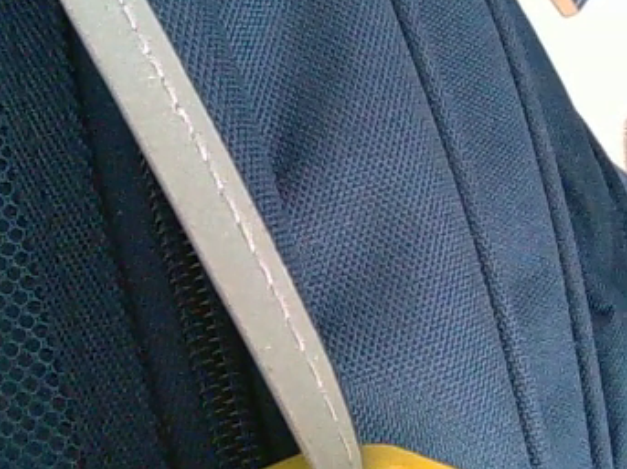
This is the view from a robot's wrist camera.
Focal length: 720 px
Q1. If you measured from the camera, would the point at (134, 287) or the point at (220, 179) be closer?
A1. the point at (220, 179)

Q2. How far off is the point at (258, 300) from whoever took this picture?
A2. 6.9cm

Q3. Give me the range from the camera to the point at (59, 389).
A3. 9.8cm

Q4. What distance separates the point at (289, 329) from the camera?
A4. 6.9cm

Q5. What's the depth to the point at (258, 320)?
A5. 6.9cm

